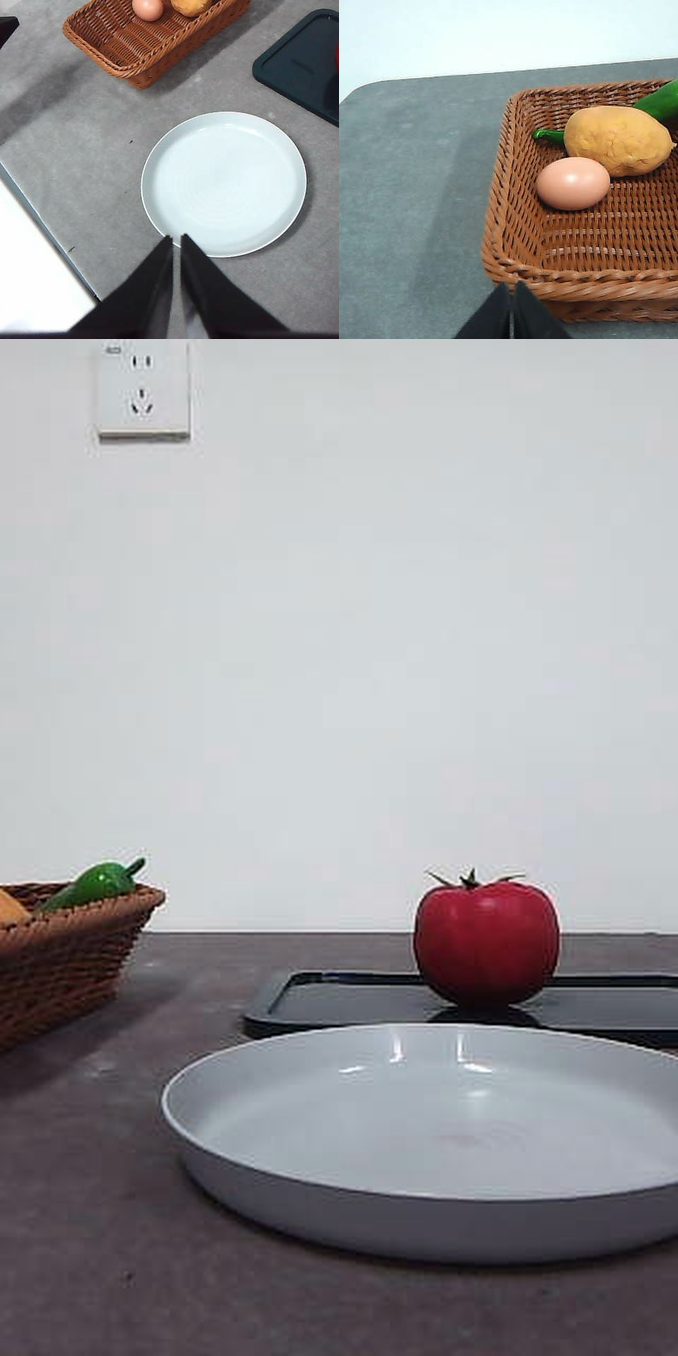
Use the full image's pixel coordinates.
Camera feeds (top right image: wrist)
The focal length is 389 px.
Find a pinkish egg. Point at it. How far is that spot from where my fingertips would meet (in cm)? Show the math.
Where the fingertips would meet: at (514, 293), depth ≈ 12.3 cm
Pinkish egg: at (572, 183), depth ≈ 30.2 cm
Ahead = object depth − fingertip depth = 30.2 − 12.3 = 17.9 cm
Right of the fingertips ≈ 4.6 cm
Down from the fingertips ≈ -4.2 cm
Distance = √(ahead² + right² + down²) = √(17.9² + 4.6² + (-4.2)²) = 19.0 cm
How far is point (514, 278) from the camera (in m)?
0.199
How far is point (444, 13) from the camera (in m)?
0.641
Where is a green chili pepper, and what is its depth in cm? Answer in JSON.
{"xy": [675, 98], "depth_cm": 36.3}
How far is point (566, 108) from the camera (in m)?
0.426
